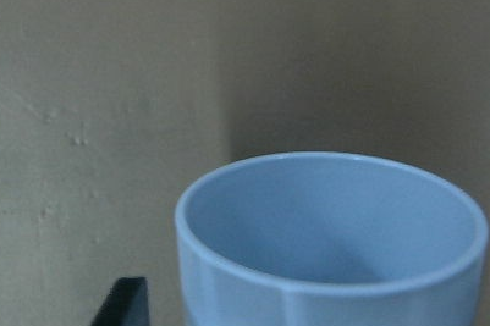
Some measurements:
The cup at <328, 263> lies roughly 2.1 cm from the fingertips.
